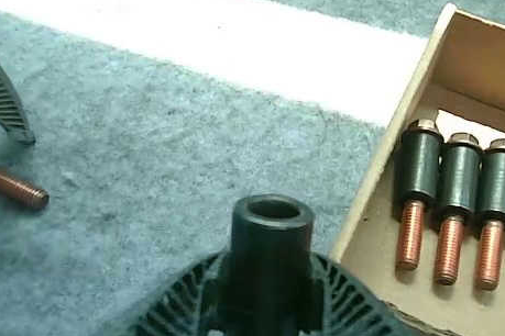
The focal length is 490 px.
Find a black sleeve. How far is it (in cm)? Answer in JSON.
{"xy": [270, 271], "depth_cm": 10.9}
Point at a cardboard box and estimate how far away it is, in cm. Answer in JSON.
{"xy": [500, 73], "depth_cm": 25.6}
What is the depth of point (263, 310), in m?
0.112
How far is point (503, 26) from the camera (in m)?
0.238
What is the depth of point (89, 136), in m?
0.242
